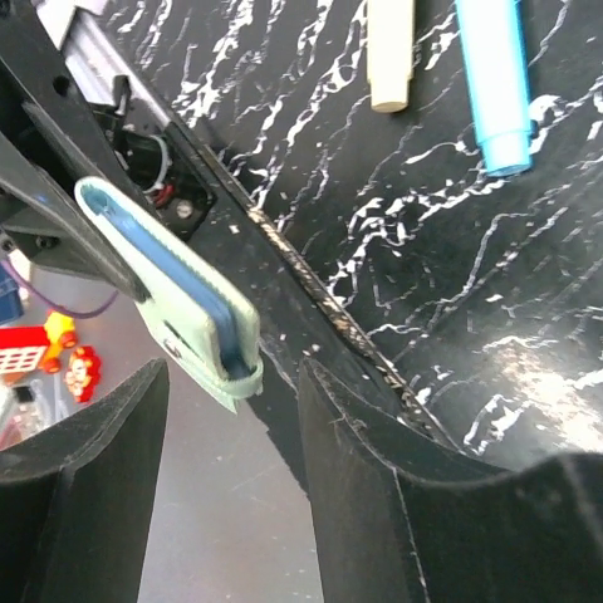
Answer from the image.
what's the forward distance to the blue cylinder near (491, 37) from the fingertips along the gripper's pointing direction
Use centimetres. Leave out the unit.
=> 24.3
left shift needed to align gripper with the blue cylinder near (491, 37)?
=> Nope
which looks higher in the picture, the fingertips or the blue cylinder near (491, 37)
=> The blue cylinder near (491, 37)
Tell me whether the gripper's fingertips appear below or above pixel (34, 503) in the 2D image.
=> Above
